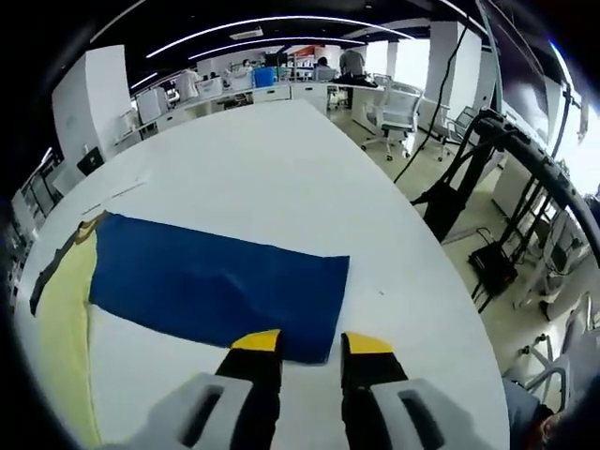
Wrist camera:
Which is nearest the camera out of the blue sleeve located at (216, 286) and the table located at (281, 169)?
Answer:
blue sleeve
Which is nearer to us in this shot, the point at (188, 158) or the point at (235, 287)?
Answer:
point at (235, 287)
Let me know the depth of the point at (237, 121). In centimeters, please. Leave out the unit.
Answer:
52.2
Where along the depth axis is the point at (328, 135), counting from the camera? In centimeters, please. Leave out the unit.
Answer:
37.7
For my depth test, please say which of the point at (373, 150) and the point at (381, 294) is the farther object.
Answer:
point at (373, 150)
What's the distance from my viewpoint to the point at (305, 112)? In centimeters, please. Leave out the unit.
Answer:
53.2
